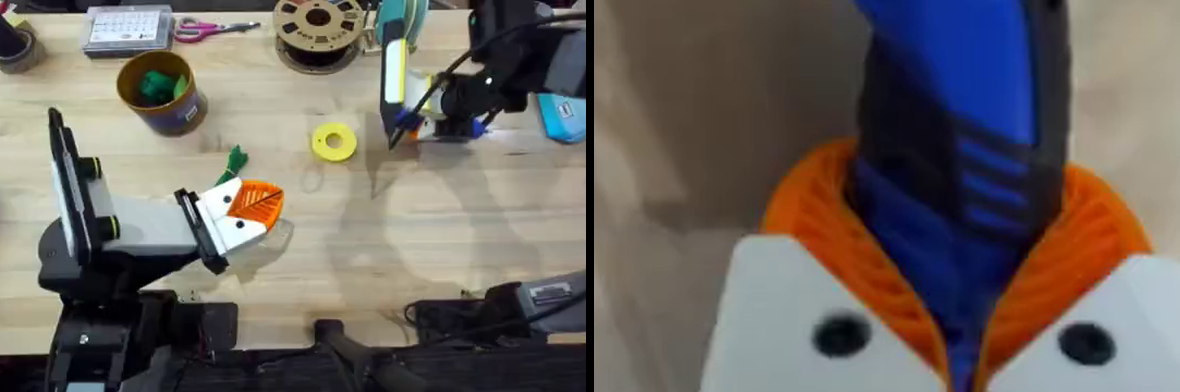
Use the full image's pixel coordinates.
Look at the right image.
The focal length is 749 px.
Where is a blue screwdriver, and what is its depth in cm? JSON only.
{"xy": [951, 110], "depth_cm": 15.2}
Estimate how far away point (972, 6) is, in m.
0.142
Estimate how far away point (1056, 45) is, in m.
0.150
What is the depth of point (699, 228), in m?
0.202
